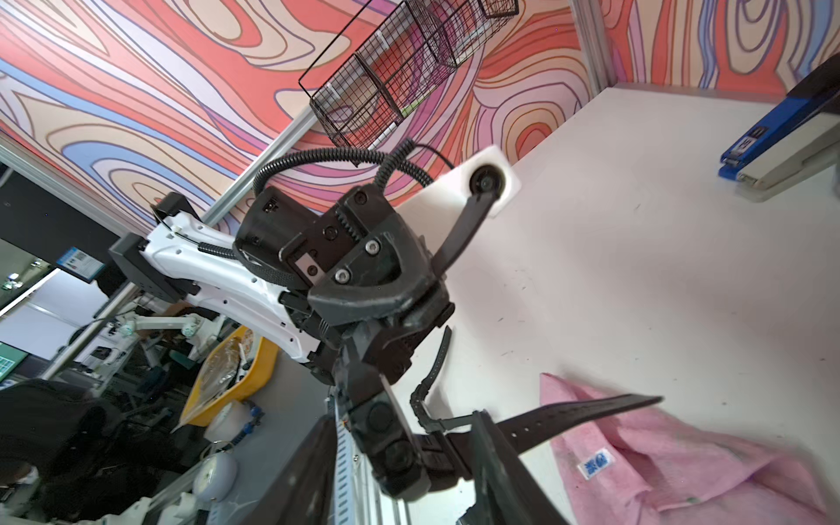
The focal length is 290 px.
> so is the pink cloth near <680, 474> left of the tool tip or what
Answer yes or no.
No.
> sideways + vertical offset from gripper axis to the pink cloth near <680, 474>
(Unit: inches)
9.3 in to the right and 7.0 in down.
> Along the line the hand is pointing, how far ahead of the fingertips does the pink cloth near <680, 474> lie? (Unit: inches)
Around 3.5 in.
